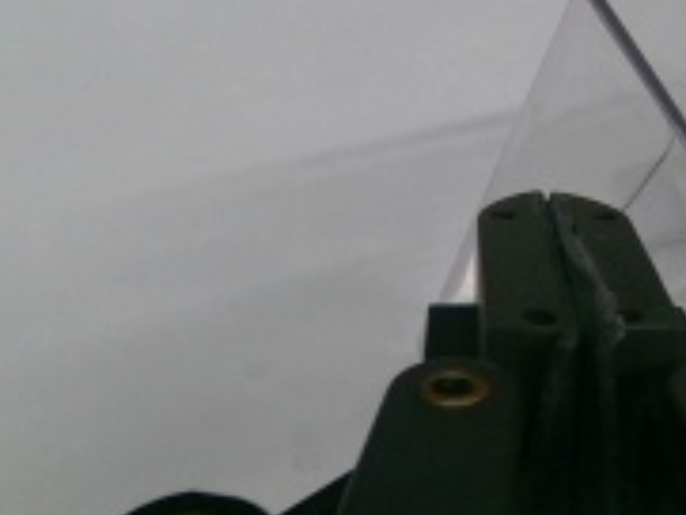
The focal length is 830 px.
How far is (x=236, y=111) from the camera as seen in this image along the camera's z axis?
0.668 ft

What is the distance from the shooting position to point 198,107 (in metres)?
0.203

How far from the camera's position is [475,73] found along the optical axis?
8.60 inches

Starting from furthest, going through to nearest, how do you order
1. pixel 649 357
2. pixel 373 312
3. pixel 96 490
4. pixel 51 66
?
pixel 51 66
pixel 373 312
pixel 96 490
pixel 649 357

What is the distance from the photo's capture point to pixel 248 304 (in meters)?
0.178

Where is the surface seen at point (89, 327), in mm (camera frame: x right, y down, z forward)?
(-49, 14, 173)

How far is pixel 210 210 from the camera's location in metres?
0.189

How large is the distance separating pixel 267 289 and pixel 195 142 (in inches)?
1.64

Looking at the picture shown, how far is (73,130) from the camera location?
0.644 ft

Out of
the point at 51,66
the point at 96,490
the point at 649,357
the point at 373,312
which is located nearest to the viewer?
the point at 649,357

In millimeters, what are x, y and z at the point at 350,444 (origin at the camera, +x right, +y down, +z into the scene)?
(2, 37, 165)

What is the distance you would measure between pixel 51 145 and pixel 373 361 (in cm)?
8.6

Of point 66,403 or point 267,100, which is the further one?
point 267,100

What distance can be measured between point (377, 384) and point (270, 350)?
2.3 centimetres

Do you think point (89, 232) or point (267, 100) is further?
point (267, 100)

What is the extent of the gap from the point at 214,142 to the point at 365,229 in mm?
41

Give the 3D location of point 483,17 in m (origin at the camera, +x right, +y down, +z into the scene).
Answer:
(0.040, -0.068, 0.229)

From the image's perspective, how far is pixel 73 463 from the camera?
0.159m

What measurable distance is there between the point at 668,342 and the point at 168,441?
10.9cm

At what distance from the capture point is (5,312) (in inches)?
6.82

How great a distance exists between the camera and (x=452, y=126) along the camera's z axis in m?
0.209

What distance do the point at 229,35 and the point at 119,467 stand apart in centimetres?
11.0

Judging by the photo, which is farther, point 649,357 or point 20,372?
point 20,372
